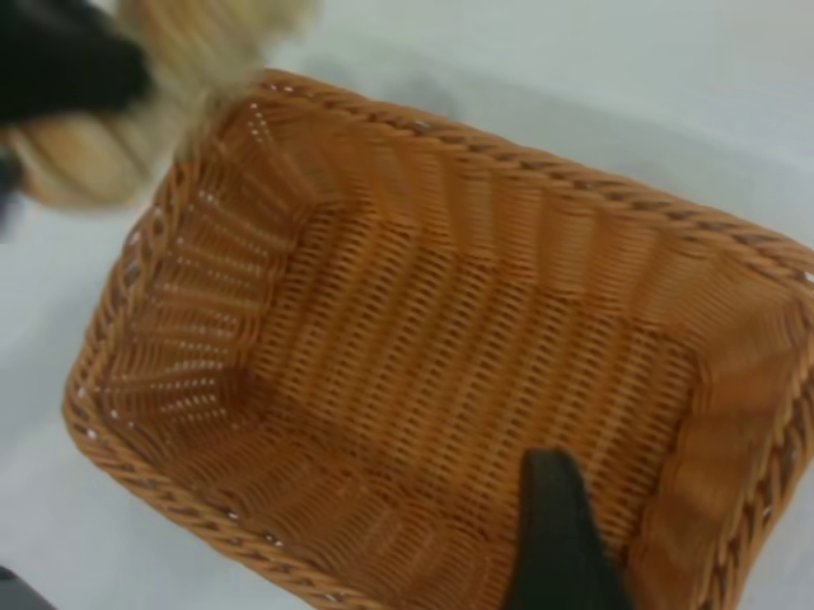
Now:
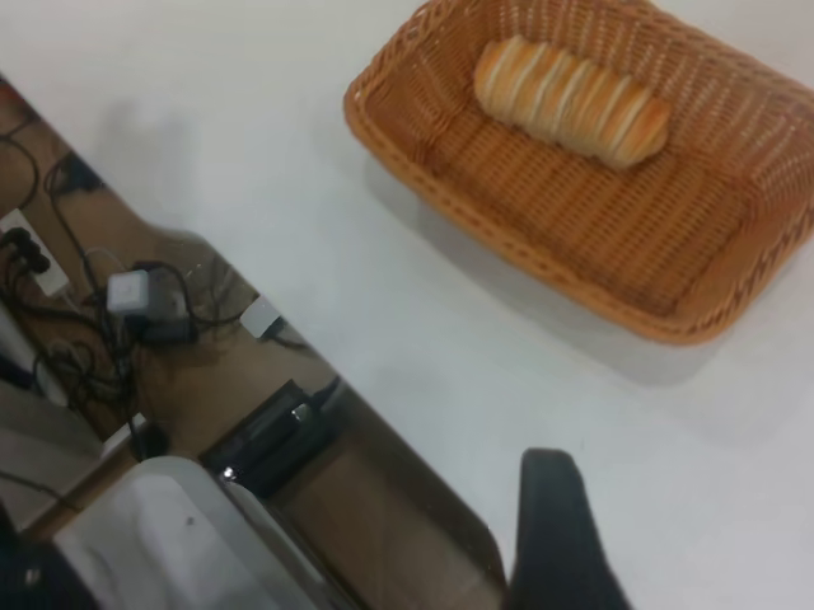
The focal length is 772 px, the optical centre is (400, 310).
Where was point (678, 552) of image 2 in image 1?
out of view
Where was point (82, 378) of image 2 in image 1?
hidden
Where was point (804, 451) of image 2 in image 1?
out of view
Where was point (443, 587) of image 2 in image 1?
out of view
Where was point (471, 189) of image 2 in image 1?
[308, 423]
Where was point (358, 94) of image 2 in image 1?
[80, 392]
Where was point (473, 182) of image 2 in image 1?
[309, 410]
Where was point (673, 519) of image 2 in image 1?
out of view
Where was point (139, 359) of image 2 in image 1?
hidden
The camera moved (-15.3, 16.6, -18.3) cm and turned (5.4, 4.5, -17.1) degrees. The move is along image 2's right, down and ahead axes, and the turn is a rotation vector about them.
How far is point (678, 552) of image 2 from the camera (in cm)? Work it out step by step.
In image 1: out of view, so can't triangulate
Depth by eye: about 48.2 cm
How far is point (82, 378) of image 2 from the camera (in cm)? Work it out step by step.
In image 1: hidden, so can't triangulate
Depth by eye: about 153.2 cm
